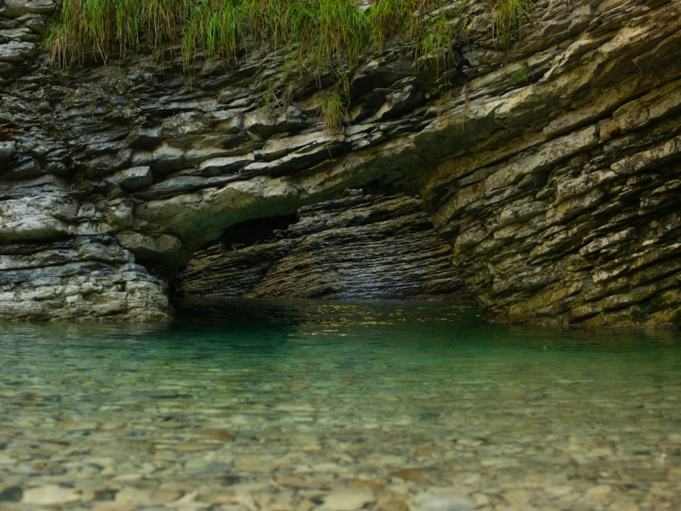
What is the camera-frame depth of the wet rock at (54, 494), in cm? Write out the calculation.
Edge pixels: (22, 494), (81, 494)
Actual size across the line of sight ≈ 19.7 cm
Size in the image = 81 − 22 = 59 px
Focal length ≈ 530 px
Depth = focal length × actual size ÷ size in the image = 530 × 19.7 ÷ 59 = 177.0 cm
